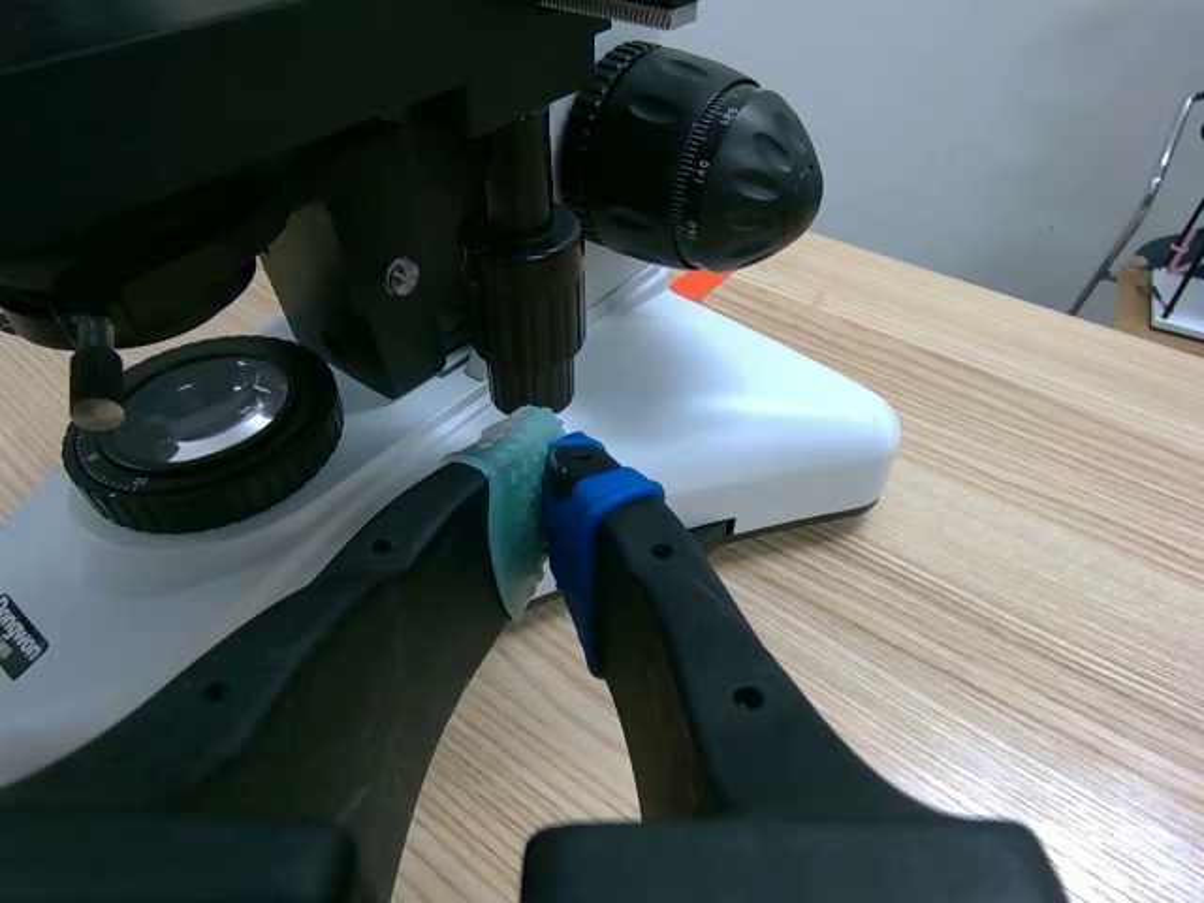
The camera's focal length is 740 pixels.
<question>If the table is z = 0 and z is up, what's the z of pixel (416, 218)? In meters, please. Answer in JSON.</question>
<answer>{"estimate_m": 0.124}</answer>
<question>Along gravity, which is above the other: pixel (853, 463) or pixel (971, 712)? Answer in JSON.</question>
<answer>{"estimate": "pixel (853, 463)"}</answer>
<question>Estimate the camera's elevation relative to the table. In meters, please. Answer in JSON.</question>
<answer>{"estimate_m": 0.211}</answer>
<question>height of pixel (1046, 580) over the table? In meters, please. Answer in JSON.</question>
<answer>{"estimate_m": 0.000}</answer>
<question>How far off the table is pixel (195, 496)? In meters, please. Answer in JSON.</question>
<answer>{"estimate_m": 0.085}</answer>
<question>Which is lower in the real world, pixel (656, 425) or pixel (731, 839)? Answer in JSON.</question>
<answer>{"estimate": "pixel (656, 425)"}</answer>
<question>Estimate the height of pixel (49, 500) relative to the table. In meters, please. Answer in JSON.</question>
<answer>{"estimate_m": 0.067}</answer>
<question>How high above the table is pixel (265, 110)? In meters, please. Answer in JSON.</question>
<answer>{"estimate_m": 0.175}</answer>
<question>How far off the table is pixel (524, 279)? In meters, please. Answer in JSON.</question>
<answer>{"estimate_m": 0.128}</answer>
